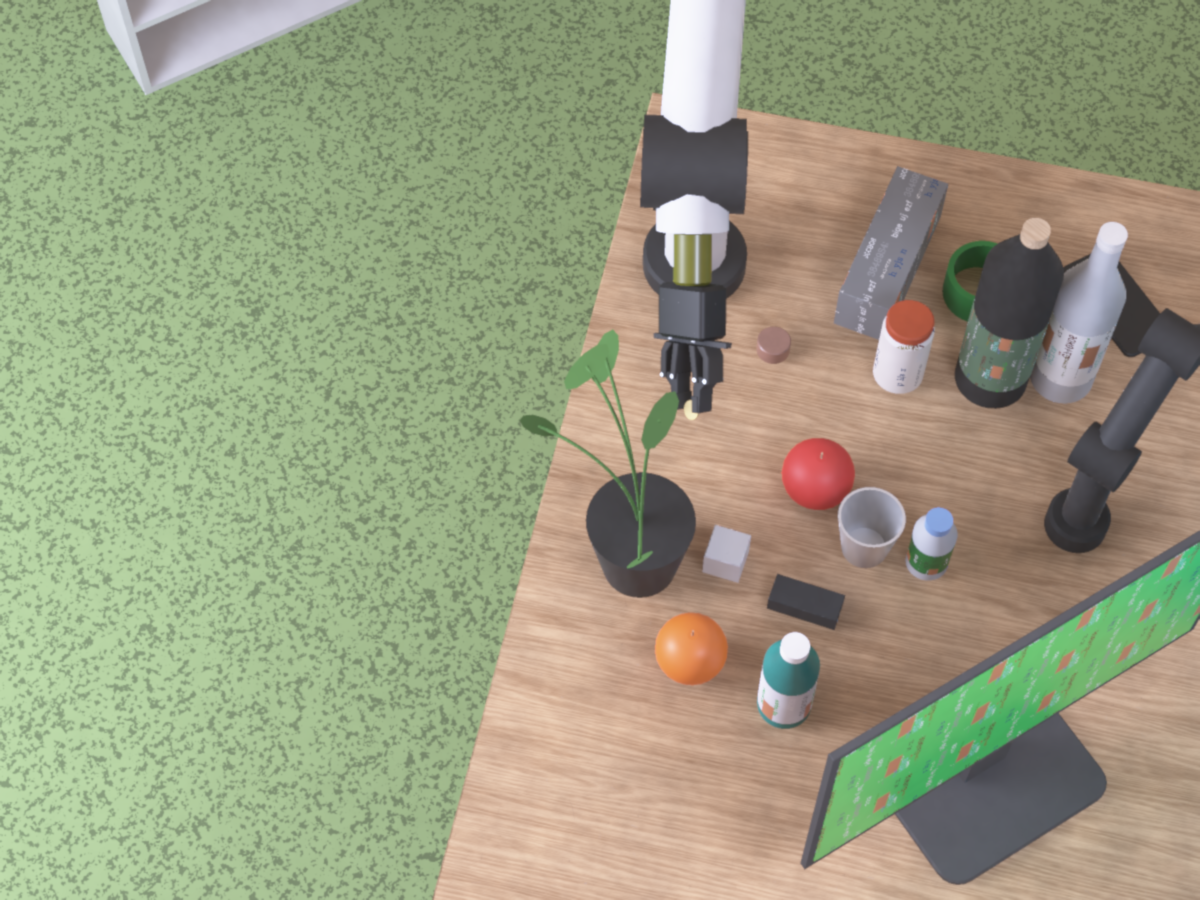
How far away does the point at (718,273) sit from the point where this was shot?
The point at (718,273) sits about 2.60 m away.
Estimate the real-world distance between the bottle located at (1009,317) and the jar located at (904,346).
0.14 m or so.
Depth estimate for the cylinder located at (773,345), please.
Its depth is about 2.56 m.
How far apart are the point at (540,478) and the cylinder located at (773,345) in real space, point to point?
Straight line: 0.79 m.
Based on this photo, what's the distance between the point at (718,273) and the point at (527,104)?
Estimated: 1.12 m.
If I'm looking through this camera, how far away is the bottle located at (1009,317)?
2.37 m or so.
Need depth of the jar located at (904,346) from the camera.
Estimated at 2.46 m.
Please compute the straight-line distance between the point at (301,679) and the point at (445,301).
Best guess: 0.68 m.
